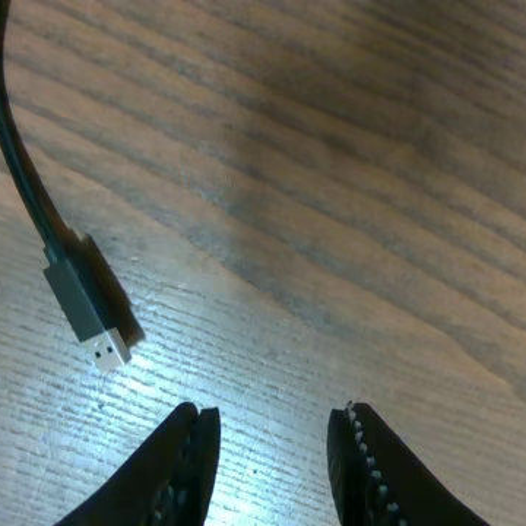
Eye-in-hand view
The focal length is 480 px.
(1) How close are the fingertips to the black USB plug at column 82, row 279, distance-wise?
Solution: approx. 9 centimetres
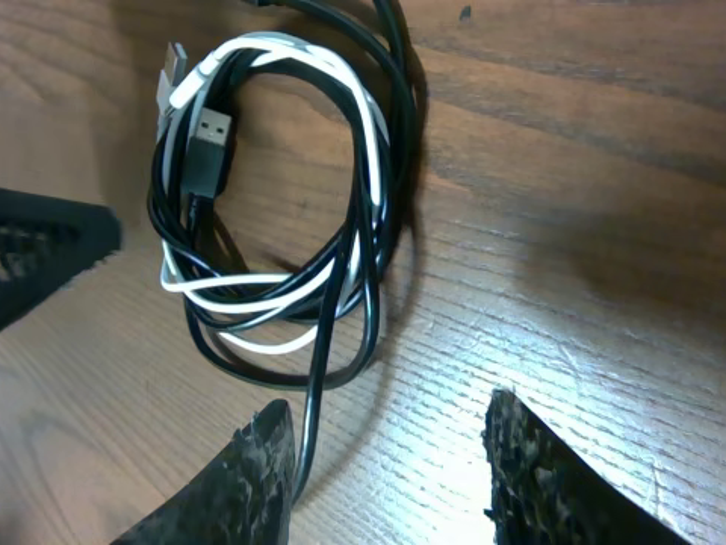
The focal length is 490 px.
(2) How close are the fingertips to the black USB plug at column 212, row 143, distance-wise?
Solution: approx. 14 centimetres
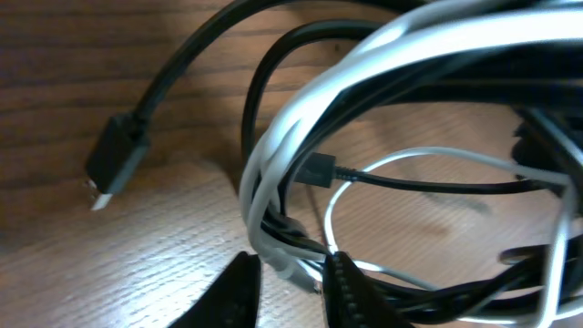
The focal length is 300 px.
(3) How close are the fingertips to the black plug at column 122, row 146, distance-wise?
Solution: approx. 7 centimetres
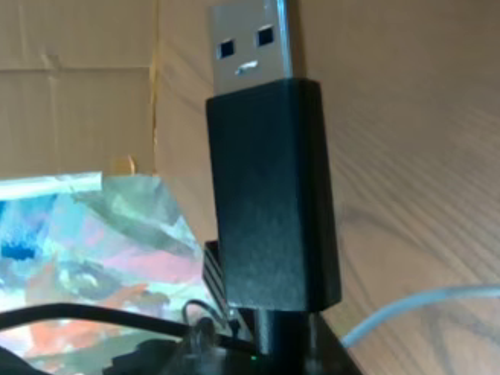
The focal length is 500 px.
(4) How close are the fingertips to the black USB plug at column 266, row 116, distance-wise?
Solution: approx. 5 centimetres
